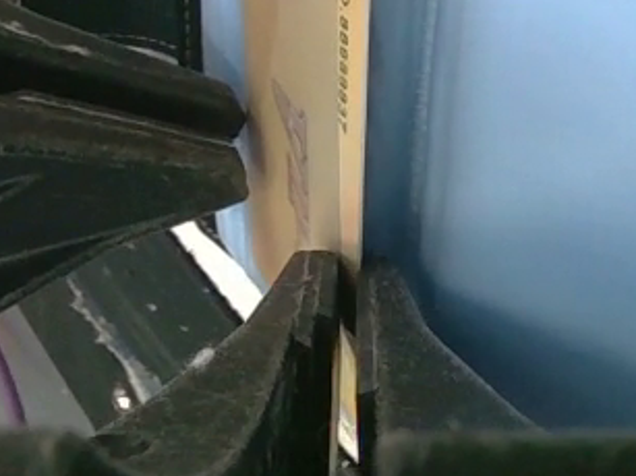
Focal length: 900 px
Guess how far the spot at 13,212 is from the lens. -> 6.3 inches
How far back from the lens is the spot at 148,388? -> 11.2 inches
Given the spot at 595,330 and the spot at 264,168, return the one closer to the camera. -> the spot at 595,330
How distant is the spot at 32,268 from the spot at 454,263? -> 3.3 inches
Tell me which of the spot at 32,268 and the spot at 614,230 is more distant from the lens. -> the spot at 32,268
